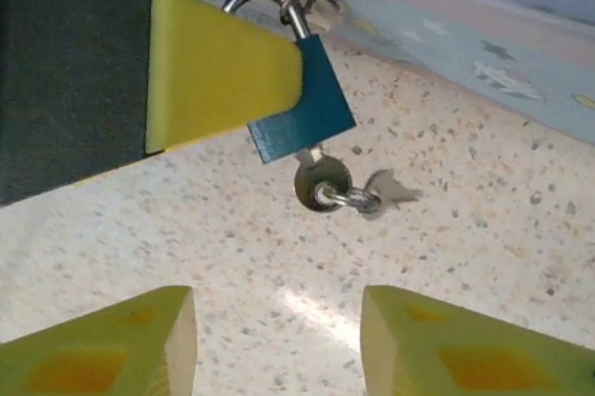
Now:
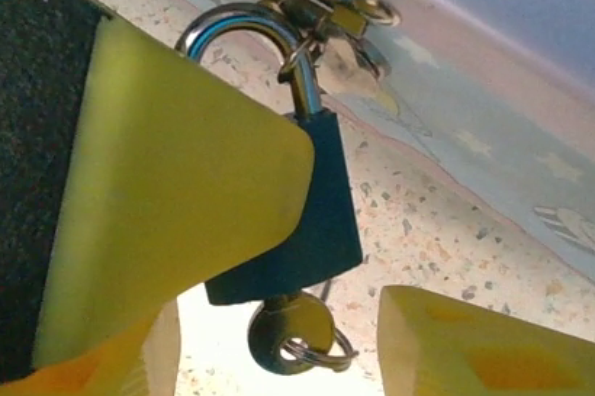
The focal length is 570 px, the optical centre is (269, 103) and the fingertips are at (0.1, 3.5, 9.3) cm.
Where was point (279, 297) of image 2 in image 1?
[305, 158]
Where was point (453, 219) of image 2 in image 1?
[509, 137]
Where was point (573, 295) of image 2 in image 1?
out of view
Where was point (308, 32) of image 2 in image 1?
out of view
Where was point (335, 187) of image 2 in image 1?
[325, 80]
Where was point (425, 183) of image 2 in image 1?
[481, 113]
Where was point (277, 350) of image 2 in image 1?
[316, 195]
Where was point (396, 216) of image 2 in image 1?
[463, 146]
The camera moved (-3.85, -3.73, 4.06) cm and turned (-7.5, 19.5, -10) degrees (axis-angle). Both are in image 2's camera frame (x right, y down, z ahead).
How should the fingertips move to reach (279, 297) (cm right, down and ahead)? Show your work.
Same point in image 1: (305, 158)
Lens distortion: small
With the camera's turn undone = (305, 158) rotated by (7.5, -19.5, 10) degrees = (104, 72)
Parallax in y = 72 - 297 = -225 px
Pixels from centre = 72 - 103 = -31 px
Depth = (focal length · move down - pixels from centre · move ahead) / parallax = (570 · (-3.73) - (-31) · 4.06) / (-225) = (-2126.1 - (-125.86)) / (-225) = -2000.24 / (-225) = 8.9 cm
Right of the camera = (x - centre x) · depth / focal length = (279 - 269) · 8.9 / 570 = 0.2 cm
Down from the camera = (y - centre y) · depth / focal length = (297 - 103) · 8.9 / 570 = 3.0 cm
Offset = (right, down, depth) - fingertips = (0.2, 3.0, 8.9) - (0.1, 3.5, 9.3) = (0.1, -0.5, -0.4) cm
Between the fingers? yes
